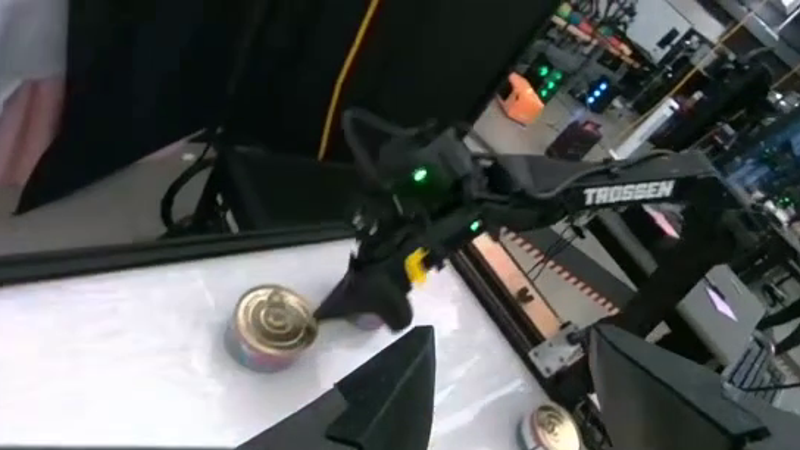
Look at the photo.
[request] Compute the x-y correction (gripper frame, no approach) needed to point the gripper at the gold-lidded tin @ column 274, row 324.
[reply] left 207 mm, down 163 mm
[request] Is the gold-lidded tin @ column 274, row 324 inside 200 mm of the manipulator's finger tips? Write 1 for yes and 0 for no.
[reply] 0
